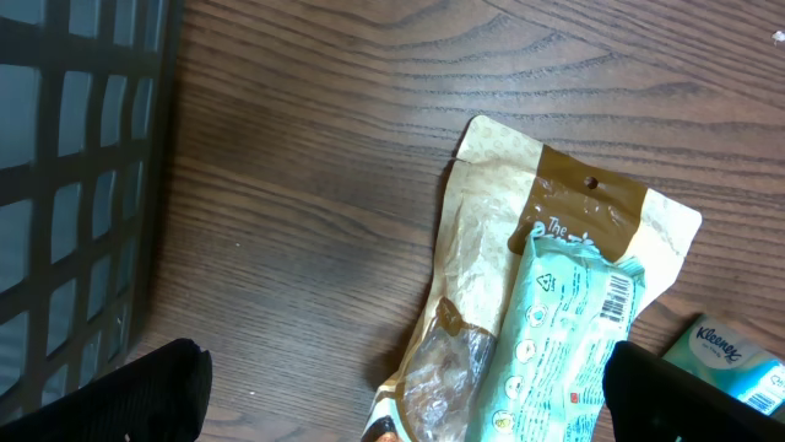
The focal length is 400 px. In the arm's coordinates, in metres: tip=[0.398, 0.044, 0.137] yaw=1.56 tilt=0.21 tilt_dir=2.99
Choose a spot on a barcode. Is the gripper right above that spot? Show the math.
Barcode: at (620, 286)
Spot straight below the gripper: (385, 218)
Error right in the picture ≈ 0.126 m
Error up in the picture ≈ -0.029 m
Picture right, in the arm's axes = (cos(yaw), sin(yaw)) = (cos(1.56), sin(1.56)) = (0.011, 1.000)
Picture up, in the arm's axes = (-sin(yaw), cos(yaw)) = (-1.000, 0.011)
Move = error right · picture right + error up · picture up = 0.126 · (0.011, 1.000) + (-0.029) · (-1.000, 0.011) = (0.030, 0.126) m
Target = tip + move = (0.398, 0.044) + (0.030, 0.126) = (0.428, 0.170) m
Length of the move = √(0.030² + 0.126²) = 0.130 m
Lined up (within 0.02 m)? 0.130 ≥ 0.02, so no
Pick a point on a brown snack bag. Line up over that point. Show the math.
Brown snack bag: at (521, 188)
Spot straight below the gripper: (385, 218)
Error right in the picture ≈ 0.073 m
Error up in the picture ≈ 0.022 m
Picture right, in the arm's axes = (cos(yaw), sin(yaw)) = (cos(1.56), sin(1.56)) = (0.011, 1.000)
Picture up, in the arm's axes = (-sin(yaw), cos(yaw)) = (-1.000, 0.011)
Move = error right · picture right + error up · picture up = 0.073 · (0.011, 1.000) + 0.022 · (-1.000, 0.011) = (-0.021, 0.073) m
Target = tip + move = (0.398, 0.044) + (-0.021, 0.073) = (0.377, 0.117) m
Length of the move = √((-0.021)² + 0.073²) = 0.076 m
Already lined up (within 0.02 m)? 0.076 ≥ 0.02, so no
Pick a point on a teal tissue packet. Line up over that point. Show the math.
Teal tissue packet: at (713, 351)
Spot straight below the gripper: (385, 218)
Error right in the picture ≈ 0.193 m
Error up in the picture ≈ -0.072 m
Picture right, in the arm's axes = (cos(yaw), sin(yaw)) = (cos(1.56), sin(1.56)) = (0.011, 1.000)
Picture up, in the arm's axes = (-sin(yaw), cos(yaw)) = (-1.000, 0.011)
Move = error right · picture right + error up · picture up = 0.193 · (0.011, 1.000) + (-0.072) · (-1.000, 0.011) = (0.074, 0.192) m
Target = tip + move = (0.398, 0.044) + (0.074, 0.192) = (0.472, 0.236) m
Length of the move = √(0.074² + 0.192²) = 0.206 m
Already lined up (within 0.02 m)? 0.206 ≥ 0.02, so no
